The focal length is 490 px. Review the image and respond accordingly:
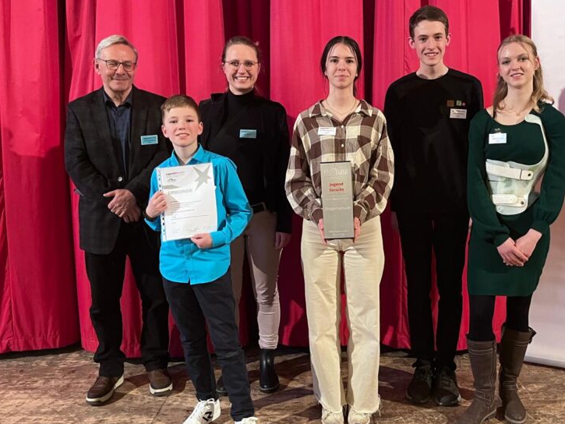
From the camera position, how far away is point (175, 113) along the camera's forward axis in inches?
73.2

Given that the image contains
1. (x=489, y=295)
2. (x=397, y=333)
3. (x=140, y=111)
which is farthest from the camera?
(x=397, y=333)

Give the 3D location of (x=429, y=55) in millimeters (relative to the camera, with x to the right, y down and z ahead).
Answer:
(610, -651, 1951)

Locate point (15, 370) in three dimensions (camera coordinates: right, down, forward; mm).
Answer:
(-1399, 831, 2837)

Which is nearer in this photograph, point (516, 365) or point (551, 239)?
point (516, 365)

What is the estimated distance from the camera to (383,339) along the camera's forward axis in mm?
2745

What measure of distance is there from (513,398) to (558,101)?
4.58ft

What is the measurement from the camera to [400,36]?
8.01 feet

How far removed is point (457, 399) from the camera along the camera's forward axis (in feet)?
7.01

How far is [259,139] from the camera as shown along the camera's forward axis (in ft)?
7.23

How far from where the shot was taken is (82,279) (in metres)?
2.88

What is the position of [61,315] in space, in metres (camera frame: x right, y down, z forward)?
(-1.24, 0.58, 2.99)

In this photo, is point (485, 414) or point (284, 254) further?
point (284, 254)

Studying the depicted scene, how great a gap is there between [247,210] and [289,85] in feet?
3.08

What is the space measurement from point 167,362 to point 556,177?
196 cm

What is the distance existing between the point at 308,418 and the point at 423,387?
1.70 ft

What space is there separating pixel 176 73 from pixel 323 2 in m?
0.89

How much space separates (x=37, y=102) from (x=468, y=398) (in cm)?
266

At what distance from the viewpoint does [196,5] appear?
2602 millimetres

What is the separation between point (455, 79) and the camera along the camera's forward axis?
6.56 ft

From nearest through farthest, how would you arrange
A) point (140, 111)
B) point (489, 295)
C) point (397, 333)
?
point (489, 295) → point (140, 111) → point (397, 333)

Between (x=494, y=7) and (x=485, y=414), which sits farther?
(x=494, y=7)

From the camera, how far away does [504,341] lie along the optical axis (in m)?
2.00
